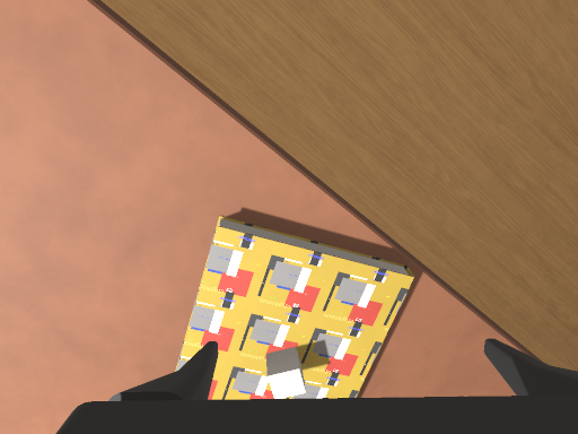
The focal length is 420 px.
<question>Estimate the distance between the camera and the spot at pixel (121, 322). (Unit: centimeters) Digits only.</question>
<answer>36.2</answer>
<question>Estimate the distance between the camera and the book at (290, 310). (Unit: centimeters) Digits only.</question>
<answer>34.6</answer>
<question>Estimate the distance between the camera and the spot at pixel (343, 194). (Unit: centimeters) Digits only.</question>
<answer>124.8</answer>
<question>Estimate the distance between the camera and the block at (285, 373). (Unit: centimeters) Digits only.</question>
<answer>33.7</answer>
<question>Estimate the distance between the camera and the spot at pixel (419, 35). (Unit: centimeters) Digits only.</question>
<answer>109.7</answer>
